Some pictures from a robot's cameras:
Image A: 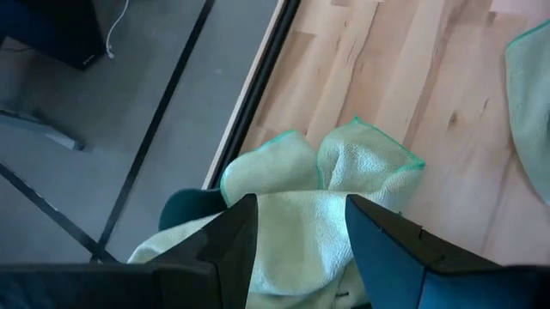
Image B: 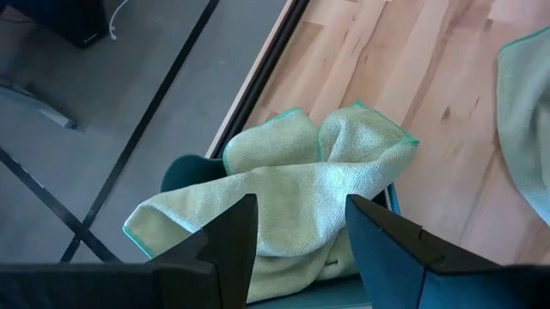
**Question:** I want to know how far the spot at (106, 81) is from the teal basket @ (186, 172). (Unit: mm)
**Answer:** Between the spot at (106, 81) and the teal basket @ (186, 172), the distance is 1971 millimeters.

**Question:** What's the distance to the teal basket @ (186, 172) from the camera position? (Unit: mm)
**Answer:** The range from the camera to the teal basket @ (186, 172) is 366 millimeters.

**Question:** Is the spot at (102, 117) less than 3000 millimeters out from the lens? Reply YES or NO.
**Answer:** YES

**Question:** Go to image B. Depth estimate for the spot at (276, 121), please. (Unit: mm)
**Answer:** The depth of the spot at (276, 121) is 374 millimeters.

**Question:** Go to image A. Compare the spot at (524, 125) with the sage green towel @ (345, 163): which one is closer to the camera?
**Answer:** Weighing the spot at (524, 125) against the sage green towel @ (345, 163) for camera distance, the nearer is the sage green towel @ (345, 163).

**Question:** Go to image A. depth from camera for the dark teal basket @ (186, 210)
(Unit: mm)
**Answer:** The range from the camera to the dark teal basket @ (186, 210) is 353 millimeters.

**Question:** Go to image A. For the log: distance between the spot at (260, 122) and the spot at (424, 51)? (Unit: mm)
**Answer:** The 3D distance between the spot at (260, 122) and the spot at (424, 51) comes to 260 millimeters.

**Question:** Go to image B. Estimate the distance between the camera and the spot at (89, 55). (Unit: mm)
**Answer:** Seen from the camera, the spot at (89, 55) lies at a depth of 2046 millimeters.

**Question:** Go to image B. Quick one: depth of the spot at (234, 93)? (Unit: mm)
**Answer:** The spot at (234, 93) lies at roughly 1559 millimeters from the camera.

